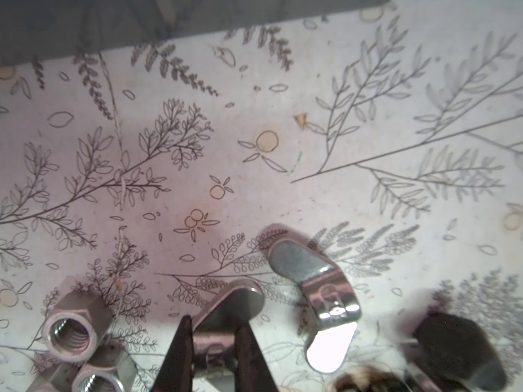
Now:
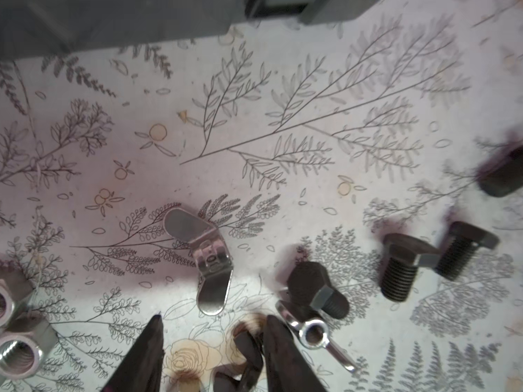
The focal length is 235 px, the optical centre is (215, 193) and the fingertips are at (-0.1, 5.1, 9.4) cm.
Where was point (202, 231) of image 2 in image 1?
[321, 272]
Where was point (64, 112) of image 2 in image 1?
[155, 115]
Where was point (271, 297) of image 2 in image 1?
[389, 350]
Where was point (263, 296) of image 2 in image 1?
[379, 347]
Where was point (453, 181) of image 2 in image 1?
out of view
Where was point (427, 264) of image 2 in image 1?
out of view
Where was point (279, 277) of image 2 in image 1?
[404, 327]
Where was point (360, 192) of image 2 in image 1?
out of view
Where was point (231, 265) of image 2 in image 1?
[358, 317]
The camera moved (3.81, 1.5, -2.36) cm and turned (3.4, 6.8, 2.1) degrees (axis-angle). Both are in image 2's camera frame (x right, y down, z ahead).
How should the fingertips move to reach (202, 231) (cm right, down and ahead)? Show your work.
In image 1: (321, 272)
Lens distortion: small
With the camera's turn undone = (321, 272) rotated by (-3.4, -6.8, -2.1) degrees = (294, 280)
Parallax in x = 294 - 202 = 92 px
Pixels from centre = 294 - 215 = 79 px
Depth = (focal length * move right - pixels from centre * move ahead) / parallax = (235 * 3.81 - 79 * (-2.36)) / 92 = (895.35 - (-186.44)) / 92 = 1081.79 / 92 = 11.8 cm
Right of the camera = (x - centre x) * depth / focal length = (202 - 215) * 11.8 / 235 = -0.7 cm
Down from the camera = (y - centre y) * depth / focal length = (231 - 193) * 11.8 / 235 = 1.9 cm
Offset = (right, down, depth) - fingertips = (-0.7, 1.9, 11.8) - (-0.1, 5.1, 9.4) = (-0.6, -3.2, 2.4) cm
Between the fingers? no
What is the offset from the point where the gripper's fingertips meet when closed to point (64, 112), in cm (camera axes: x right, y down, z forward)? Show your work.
In image 1: (155, 115)
Lens distortion: small
With the camera's turn undone = (155, 115) rotated by (-3.4, -6.8, -2.1) degrees = (123, 130)
Parallax in x = 123 - 64 = 59 px
Pixels from centre = 123 - 215 = -92 px
Depth = (focal length * move right - pixels from centre * move ahead) / parallax = (235 * 3.81 - (-92) * (-2.36)) / 59 = (895.35 - 217.12) / 59 = 678.23 / 59 = 11.5 cm
Right of the camera ~ -7.4 cm
Down from the camera ~ -3.7 cm
Offset = (right, down, depth) - fingertips = (-7.4, -3.7, 11.5) - (-0.1, 5.1, 9.4) = (-7.3, -8.8, 2.1) cm
Between the fingers? no
